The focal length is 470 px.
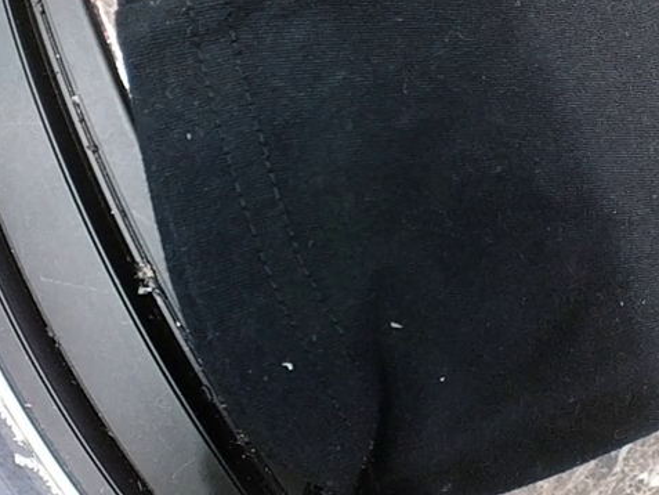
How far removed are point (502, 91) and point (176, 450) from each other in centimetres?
10.4

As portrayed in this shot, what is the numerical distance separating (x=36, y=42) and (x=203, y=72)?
41 millimetres

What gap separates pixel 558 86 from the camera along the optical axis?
3.49 inches

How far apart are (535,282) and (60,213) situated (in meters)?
0.101

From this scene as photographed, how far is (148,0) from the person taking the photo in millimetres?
84

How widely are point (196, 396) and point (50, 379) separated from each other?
35mm

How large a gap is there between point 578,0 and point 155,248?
10.7cm

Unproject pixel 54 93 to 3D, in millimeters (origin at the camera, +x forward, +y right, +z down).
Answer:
(85, -59, -32)

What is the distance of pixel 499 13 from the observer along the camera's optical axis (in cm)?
8.7

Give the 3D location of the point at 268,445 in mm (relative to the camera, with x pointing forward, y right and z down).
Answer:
(96, -13, 43)

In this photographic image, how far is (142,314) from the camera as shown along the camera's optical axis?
9.2 centimetres

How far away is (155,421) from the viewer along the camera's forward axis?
94mm

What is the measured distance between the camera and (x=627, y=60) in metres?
0.088

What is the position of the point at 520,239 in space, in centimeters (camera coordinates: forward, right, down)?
(9.2, 3.9, -0.2)

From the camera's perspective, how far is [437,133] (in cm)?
8.9

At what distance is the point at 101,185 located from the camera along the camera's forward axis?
0.088 meters

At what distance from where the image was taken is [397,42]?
0.285ft

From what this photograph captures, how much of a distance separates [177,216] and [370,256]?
0.127 ft
